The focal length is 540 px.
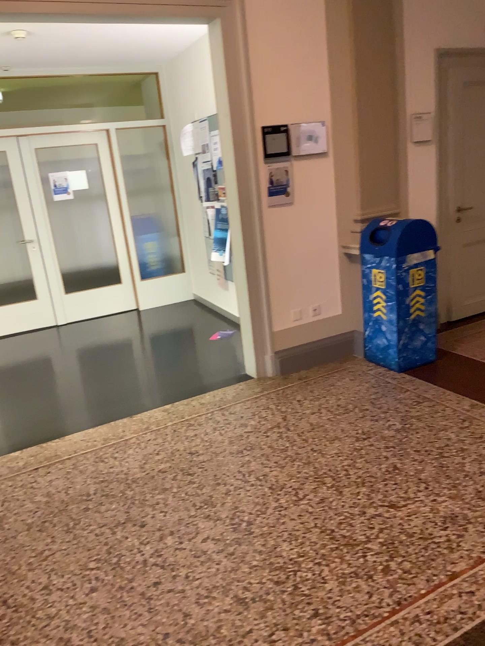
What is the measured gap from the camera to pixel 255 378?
13.2 ft

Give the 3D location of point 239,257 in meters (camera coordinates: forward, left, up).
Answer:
(3.81, 0.01, 0.41)

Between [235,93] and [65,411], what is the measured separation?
8.18 feet

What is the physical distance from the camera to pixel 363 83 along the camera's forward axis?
12.9 ft

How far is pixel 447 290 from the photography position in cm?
474

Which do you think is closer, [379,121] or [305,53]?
[305,53]

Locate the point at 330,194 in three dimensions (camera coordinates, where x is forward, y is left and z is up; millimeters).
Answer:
(4066, -677, 920)

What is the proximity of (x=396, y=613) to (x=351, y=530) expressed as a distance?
454mm

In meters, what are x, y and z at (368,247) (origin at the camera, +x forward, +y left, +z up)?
(3.83, -0.91, 0.49)

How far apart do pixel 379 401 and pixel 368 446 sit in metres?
0.59

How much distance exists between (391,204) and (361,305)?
899 mm

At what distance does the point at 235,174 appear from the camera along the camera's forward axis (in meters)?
3.65

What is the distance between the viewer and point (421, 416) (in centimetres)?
322

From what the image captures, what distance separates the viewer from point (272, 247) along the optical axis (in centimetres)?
389

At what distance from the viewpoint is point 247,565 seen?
7.12ft

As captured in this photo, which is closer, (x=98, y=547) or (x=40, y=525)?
(x=98, y=547)

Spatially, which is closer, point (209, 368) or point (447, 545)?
point (447, 545)

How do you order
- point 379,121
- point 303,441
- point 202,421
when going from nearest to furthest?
point 303,441 < point 202,421 < point 379,121

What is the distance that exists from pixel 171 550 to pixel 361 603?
0.82 m

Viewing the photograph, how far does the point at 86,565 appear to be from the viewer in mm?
2264

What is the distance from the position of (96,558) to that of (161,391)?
1776mm

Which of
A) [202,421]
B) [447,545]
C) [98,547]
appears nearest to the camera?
[447,545]

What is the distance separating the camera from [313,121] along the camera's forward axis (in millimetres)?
3867
